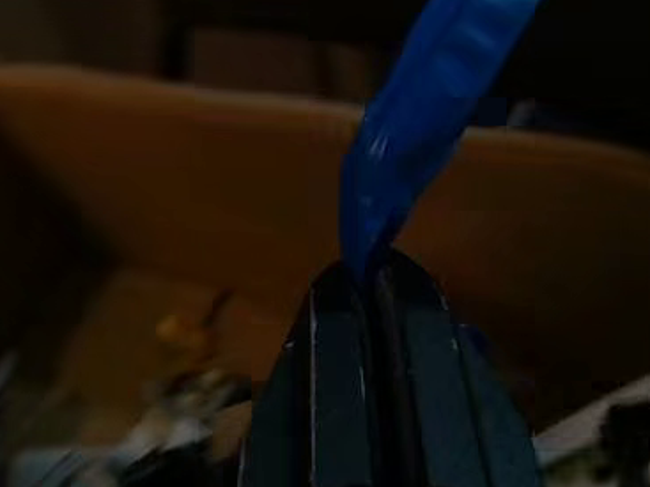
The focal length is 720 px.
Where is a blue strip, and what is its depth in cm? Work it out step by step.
Pixel: (436, 103)
Edges: (383, 85), (461, 131)
Size in pixels = √((461 - 383)² + (131 - 85)²) = 91 px
True size ≈ 1.3 cm
Depth = focal length · true size / size in pixels = 720 · 1.3 / 91 = 10.3 cm
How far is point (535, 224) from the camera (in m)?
0.313
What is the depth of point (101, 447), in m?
0.422
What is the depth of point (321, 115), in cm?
32.4
